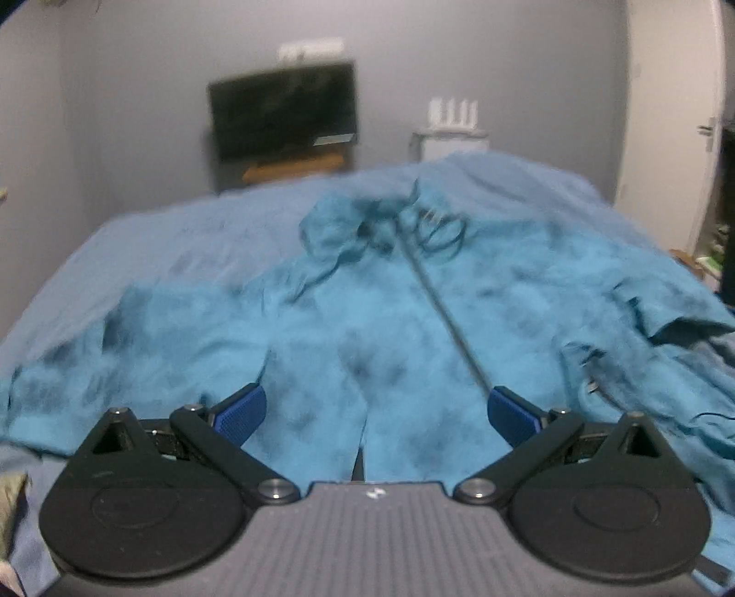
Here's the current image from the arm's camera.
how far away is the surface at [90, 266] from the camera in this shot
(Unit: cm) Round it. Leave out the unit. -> 72
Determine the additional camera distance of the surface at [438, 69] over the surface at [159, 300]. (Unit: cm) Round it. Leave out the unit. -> 131
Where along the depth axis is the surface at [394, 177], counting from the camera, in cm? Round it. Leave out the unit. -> 104
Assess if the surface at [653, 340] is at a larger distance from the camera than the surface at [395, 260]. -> nope
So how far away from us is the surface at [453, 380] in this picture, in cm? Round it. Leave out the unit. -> 43
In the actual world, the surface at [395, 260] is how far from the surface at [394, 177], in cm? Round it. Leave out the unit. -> 52
